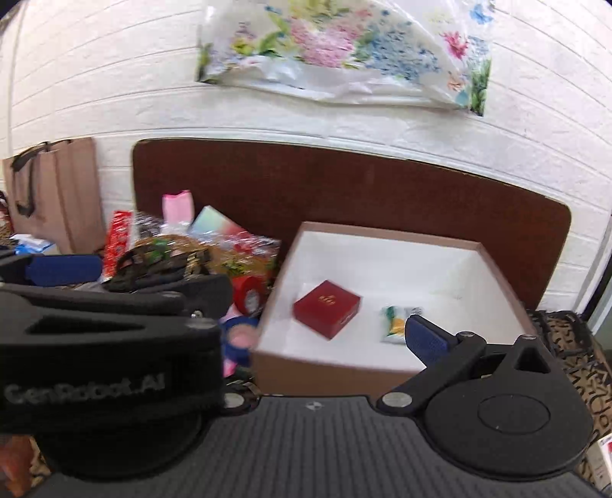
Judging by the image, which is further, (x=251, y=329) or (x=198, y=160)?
(x=198, y=160)

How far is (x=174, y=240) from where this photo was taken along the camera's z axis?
0.377 metres

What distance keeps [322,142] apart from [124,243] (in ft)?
1.119

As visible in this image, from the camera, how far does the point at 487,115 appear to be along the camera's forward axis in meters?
0.375

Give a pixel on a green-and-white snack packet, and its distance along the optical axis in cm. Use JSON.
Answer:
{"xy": [394, 326], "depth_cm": 38.9}

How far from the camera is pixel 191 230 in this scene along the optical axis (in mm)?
405

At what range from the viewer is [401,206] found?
0.429 metres

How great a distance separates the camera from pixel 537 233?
0.401 metres

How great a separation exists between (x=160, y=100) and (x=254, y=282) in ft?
1.228

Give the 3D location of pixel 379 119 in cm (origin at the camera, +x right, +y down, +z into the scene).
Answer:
(10.3, -20.0, 40.7)

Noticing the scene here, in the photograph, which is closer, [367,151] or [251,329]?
[251,329]

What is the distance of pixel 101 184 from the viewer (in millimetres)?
501

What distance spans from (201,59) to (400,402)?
471mm

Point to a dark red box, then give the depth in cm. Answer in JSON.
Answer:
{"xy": [327, 308], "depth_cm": 40.4}

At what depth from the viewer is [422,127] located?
40.3 cm

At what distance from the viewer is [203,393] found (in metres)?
0.057

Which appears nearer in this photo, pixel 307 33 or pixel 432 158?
pixel 307 33

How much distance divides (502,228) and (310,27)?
0.442m

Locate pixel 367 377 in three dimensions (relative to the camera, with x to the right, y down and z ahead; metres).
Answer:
(0.045, 0.109, 0.220)
